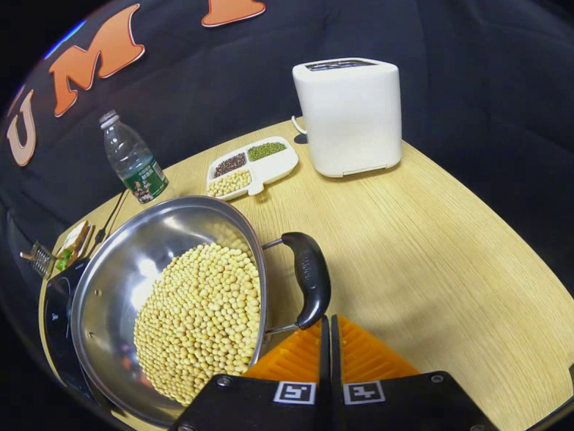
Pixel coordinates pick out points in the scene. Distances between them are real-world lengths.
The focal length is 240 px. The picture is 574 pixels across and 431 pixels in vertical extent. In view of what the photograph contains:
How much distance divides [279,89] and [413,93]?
0.396 meters

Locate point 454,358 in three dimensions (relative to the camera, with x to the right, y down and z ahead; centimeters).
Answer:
(11.6, 12.1, 10.6)

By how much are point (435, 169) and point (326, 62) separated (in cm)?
24.8

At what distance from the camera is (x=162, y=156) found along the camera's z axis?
1.988ft

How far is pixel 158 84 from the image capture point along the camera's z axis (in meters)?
0.455

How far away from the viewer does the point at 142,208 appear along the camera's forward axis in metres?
0.421

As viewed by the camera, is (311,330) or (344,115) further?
(344,115)

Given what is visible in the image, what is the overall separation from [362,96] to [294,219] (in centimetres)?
17.5

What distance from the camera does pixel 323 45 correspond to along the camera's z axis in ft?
1.481

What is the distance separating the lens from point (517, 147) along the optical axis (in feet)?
1.155

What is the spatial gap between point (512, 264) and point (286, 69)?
25.10 inches

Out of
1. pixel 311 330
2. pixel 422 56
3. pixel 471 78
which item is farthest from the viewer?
pixel 422 56

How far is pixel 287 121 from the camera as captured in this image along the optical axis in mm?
539

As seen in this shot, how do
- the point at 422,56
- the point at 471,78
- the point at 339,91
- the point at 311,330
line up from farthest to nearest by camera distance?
the point at 422,56, the point at 471,78, the point at 339,91, the point at 311,330

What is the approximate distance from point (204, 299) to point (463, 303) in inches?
9.35

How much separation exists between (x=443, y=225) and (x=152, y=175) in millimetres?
378

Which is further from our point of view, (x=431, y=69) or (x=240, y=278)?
(x=431, y=69)

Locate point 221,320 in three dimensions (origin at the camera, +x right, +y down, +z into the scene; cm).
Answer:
(-6.5, 10.8, 19.1)

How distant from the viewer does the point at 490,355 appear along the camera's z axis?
0.304 ft

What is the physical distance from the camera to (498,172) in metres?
0.450

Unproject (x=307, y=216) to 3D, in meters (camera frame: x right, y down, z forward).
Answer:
(0.024, 0.001, 0.270)

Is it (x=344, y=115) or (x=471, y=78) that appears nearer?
(x=344, y=115)

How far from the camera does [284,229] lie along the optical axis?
0.266m
